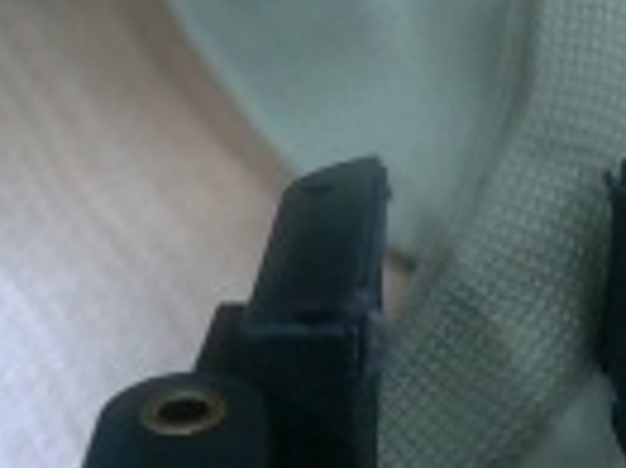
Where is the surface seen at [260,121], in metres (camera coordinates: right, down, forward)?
(-0.005, -0.012, 0.111)

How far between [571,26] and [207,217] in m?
0.048

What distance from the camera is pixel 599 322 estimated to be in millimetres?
92

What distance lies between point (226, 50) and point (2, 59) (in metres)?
0.034

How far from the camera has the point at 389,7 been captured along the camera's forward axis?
0.103 meters

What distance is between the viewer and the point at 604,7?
9.2 cm

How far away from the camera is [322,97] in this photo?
104 mm

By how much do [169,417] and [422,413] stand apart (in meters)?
0.030

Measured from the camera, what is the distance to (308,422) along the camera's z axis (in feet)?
0.231

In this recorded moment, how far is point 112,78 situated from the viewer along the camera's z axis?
127 mm

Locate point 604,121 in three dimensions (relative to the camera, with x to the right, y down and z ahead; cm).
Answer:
(2.6, -1.0, 9.2)

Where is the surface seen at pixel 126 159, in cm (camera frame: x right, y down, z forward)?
(-2.2, -0.9, 12.4)

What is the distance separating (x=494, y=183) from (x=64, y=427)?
55 mm

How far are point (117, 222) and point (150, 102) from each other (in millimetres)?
15

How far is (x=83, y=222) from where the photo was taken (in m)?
0.122

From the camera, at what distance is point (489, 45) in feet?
0.327

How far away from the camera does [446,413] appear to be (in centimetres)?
9.0

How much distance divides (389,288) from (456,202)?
1.1cm
